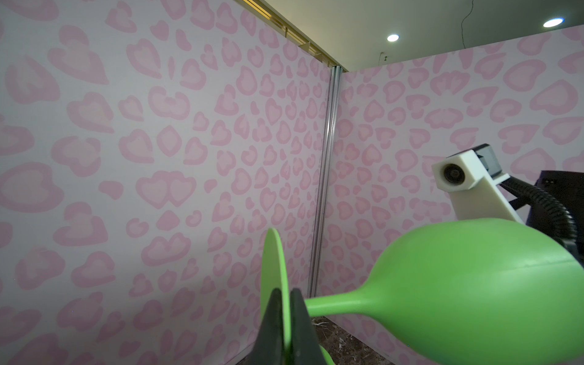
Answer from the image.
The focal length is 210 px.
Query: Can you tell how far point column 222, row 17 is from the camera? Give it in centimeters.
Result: 49.3
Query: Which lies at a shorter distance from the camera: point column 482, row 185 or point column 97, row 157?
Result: point column 482, row 185
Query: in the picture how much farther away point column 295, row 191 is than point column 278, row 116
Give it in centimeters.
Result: 10.7
